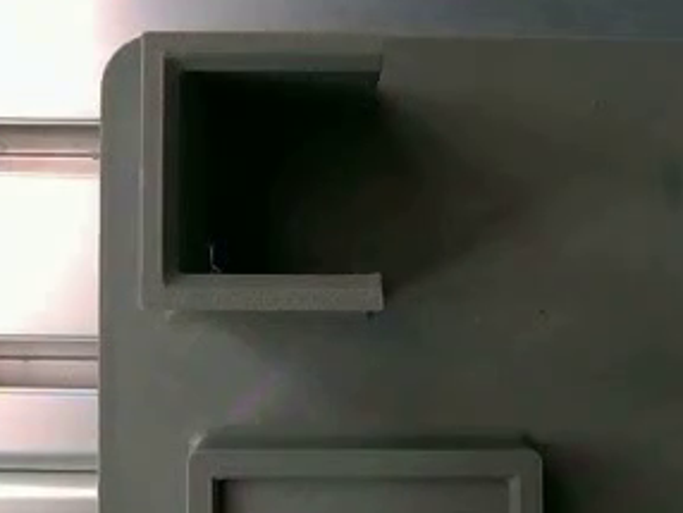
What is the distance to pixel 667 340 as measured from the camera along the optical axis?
16.8 cm

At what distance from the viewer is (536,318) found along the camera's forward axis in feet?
0.551

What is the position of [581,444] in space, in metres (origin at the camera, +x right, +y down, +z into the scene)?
(0.042, 0.033, 0.168)

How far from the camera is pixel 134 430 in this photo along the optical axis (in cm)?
16.5

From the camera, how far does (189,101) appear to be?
0.139 meters

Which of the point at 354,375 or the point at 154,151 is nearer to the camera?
the point at 154,151

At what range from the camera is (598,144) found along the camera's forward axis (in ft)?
0.553

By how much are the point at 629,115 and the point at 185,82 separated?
3.19 inches

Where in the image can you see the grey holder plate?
(681, 380)

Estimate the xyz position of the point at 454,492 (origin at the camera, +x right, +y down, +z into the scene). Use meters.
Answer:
(0.019, 0.039, 0.158)

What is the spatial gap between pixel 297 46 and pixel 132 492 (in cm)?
8.4

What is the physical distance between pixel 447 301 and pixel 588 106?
43 mm

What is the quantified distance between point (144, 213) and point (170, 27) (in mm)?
59

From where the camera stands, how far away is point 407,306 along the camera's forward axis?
0.549ft

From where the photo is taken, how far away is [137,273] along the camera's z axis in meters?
0.166

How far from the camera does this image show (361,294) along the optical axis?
0.130 metres

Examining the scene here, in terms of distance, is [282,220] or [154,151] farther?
[282,220]
